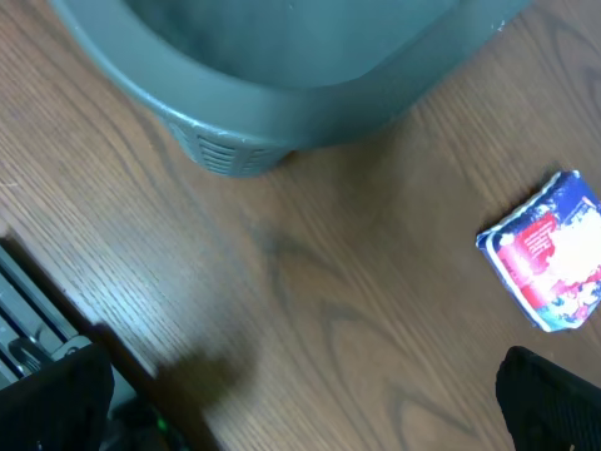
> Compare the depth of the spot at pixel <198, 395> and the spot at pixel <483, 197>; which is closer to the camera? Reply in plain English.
Comparing the spot at pixel <198, 395> and the spot at pixel <483, 197>, the smaller distance from the camera belongs to the spot at pixel <198, 395>.
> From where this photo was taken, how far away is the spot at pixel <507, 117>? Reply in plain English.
Looking through the camera, the spot at pixel <507, 117> is about 48.3 centimetres away.
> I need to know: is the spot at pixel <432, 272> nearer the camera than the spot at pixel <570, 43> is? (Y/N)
Y
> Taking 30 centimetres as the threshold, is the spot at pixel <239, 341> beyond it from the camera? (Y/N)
Y
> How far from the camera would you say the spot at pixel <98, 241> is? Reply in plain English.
The spot at pixel <98, 241> lies at roughly 36.8 centimetres from the camera.
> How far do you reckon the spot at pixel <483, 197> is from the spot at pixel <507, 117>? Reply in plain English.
The vector from the spot at pixel <483, 197> to the spot at pixel <507, 117> has a length of 10.7 centimetres.
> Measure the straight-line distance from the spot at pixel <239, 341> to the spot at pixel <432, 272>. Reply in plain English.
Between the spot at pixel <239, 341> and the spot at pixel <432, 272>, the distance is 21.4 centimetres.
